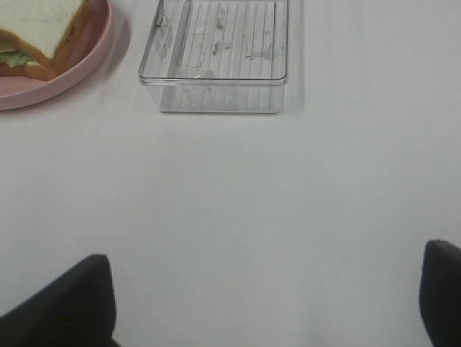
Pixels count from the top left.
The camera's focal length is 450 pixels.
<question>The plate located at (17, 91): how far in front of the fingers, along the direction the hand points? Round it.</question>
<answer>About 31 centimeters along the axis.</answer>
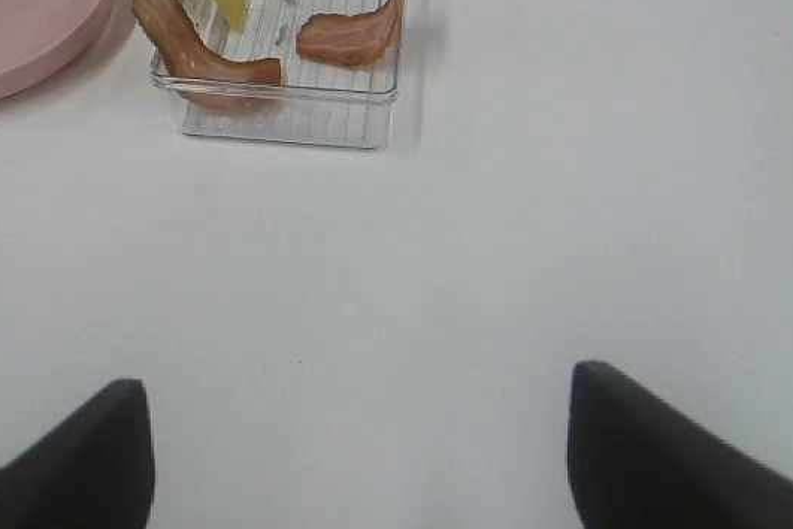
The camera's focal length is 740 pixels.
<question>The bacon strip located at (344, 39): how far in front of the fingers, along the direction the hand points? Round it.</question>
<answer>About 37 centimeters along the axis.</answer>
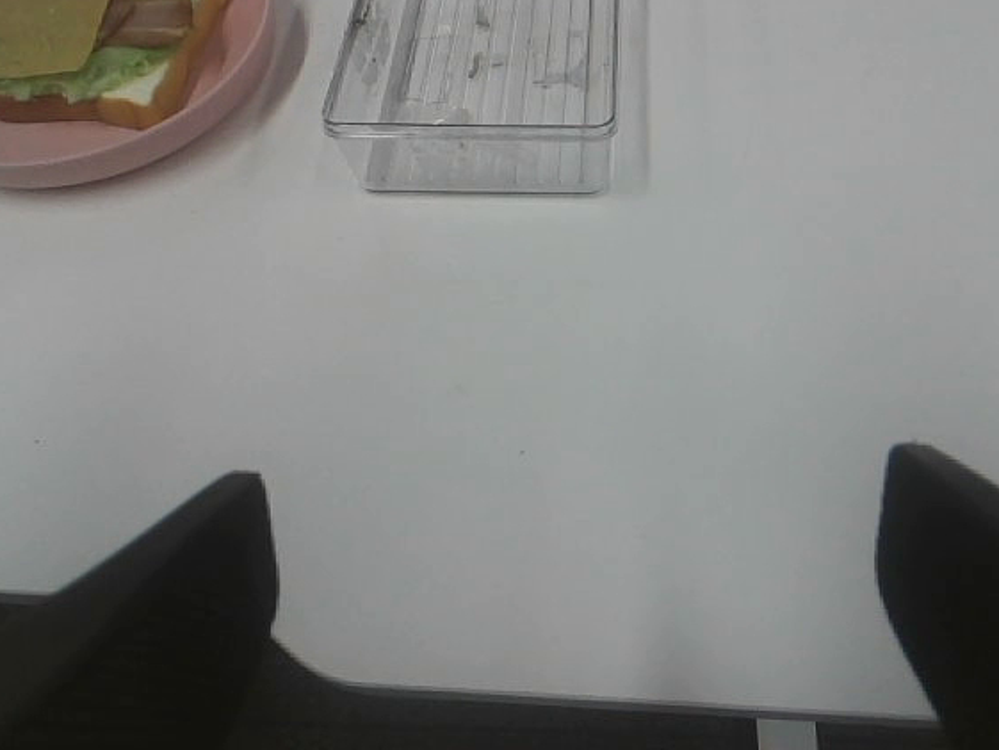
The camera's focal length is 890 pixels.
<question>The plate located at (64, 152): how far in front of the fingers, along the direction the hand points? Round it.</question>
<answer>About 35 centimeters along the axis.</answer>
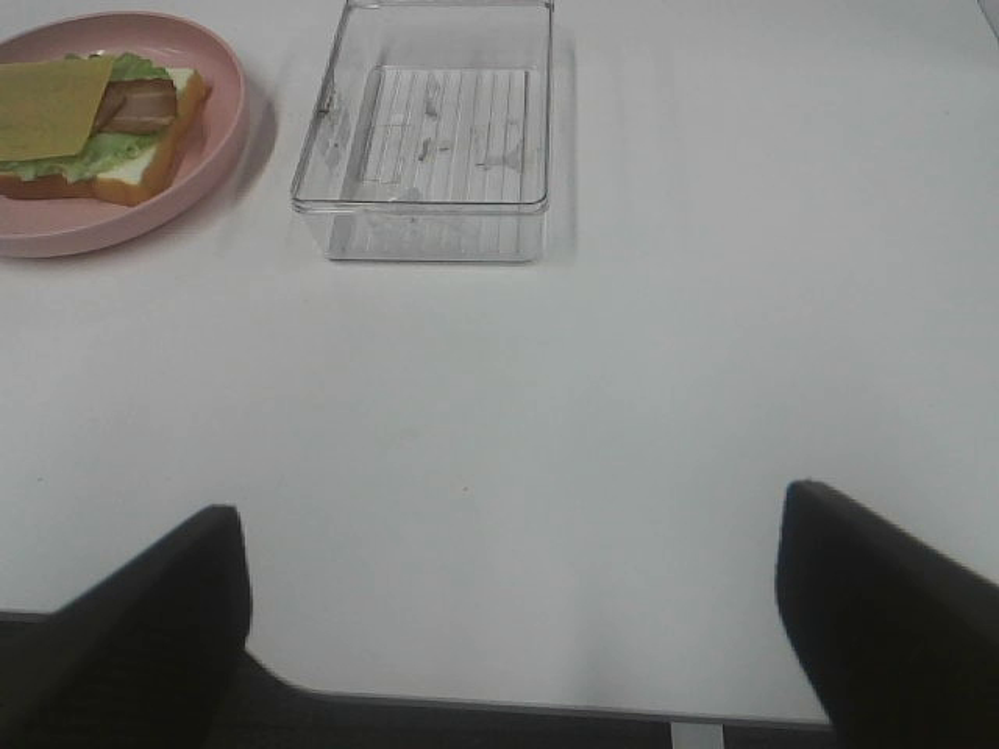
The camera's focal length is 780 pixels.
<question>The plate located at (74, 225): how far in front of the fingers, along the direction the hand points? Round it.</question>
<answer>About 35 centimeters along the axis.</answer>
